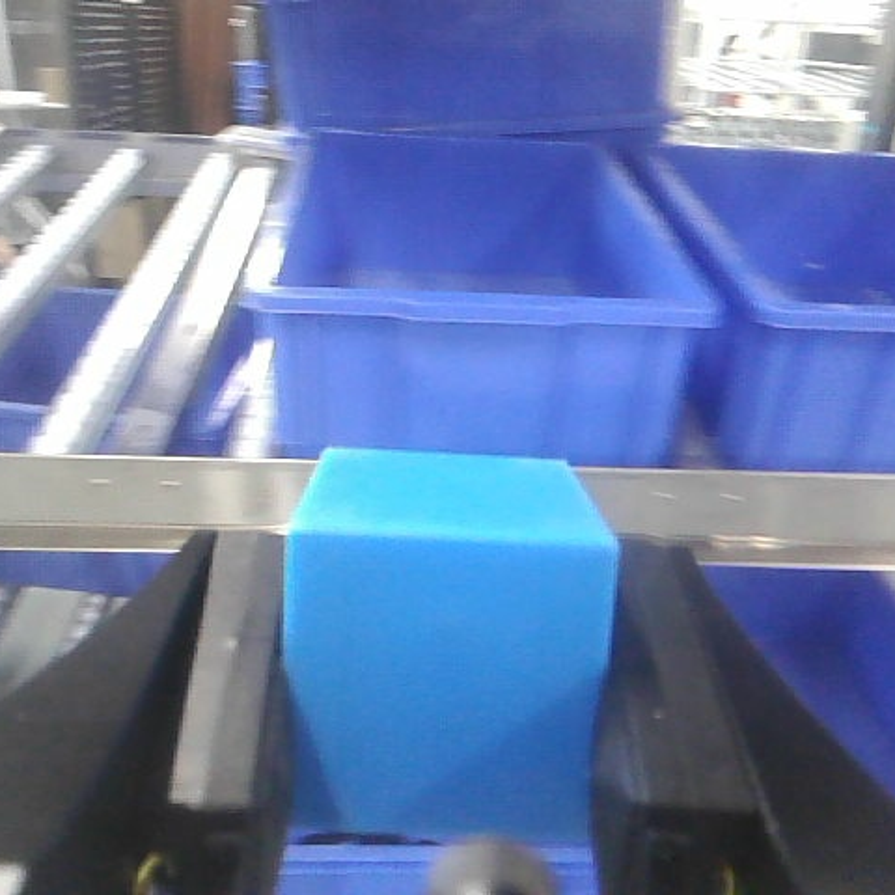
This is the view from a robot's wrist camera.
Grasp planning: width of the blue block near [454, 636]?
4 centimeters.
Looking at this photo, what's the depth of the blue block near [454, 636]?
10 centimeters.
